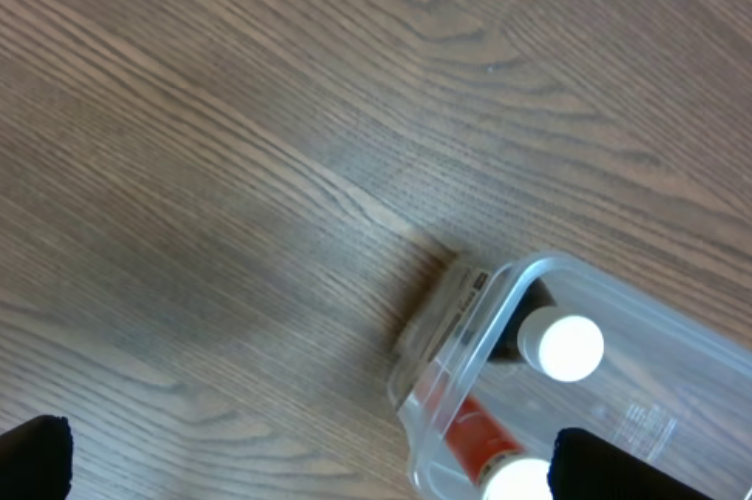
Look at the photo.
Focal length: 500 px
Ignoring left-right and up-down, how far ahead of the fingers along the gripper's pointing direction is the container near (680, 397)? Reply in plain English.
Estimated 209 millimeters.
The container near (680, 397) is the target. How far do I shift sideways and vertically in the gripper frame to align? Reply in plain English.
Move the gripper 266 millimeters to the right and 168 millimeters down.
